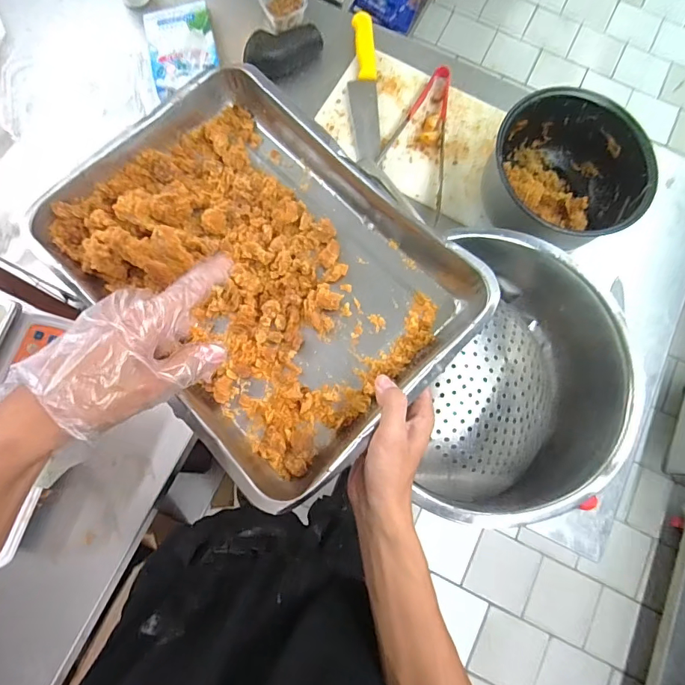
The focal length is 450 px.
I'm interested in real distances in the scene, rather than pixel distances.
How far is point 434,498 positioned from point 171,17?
933mm

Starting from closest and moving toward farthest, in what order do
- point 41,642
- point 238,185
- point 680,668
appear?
point 238,185 < point 41,642 < point 680,668

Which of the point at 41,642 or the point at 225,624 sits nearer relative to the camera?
the point at 225,624

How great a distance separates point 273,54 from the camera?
0.778m

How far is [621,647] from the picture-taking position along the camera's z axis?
1341 millimetres

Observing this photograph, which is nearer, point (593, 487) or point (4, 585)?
point (593, 487)

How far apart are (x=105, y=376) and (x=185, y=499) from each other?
3.789 ft

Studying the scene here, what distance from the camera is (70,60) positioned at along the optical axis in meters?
0.849

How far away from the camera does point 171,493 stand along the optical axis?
1.297 m

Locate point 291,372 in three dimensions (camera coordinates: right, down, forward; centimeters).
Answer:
(-4.9, 2.8, 42.2)

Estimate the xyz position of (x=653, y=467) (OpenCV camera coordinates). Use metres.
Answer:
(1.012, 0.406, 1.452)

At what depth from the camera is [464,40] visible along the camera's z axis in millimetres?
1991

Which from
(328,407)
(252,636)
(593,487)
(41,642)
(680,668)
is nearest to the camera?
(252,636)

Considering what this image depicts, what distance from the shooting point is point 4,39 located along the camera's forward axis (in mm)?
803

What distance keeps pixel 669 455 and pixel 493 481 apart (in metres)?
1.217

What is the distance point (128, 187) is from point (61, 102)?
0.553 m

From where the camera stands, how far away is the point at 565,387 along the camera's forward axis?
2.134 ft

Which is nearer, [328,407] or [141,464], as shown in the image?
[328,407]

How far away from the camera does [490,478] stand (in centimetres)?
53.1

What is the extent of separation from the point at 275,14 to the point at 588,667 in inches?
73.88

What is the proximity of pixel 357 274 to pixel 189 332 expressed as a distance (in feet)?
0.599

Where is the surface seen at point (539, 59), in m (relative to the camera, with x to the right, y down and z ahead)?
(0.897, -1.288, 2.028)

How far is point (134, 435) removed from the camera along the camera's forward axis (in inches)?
25.08
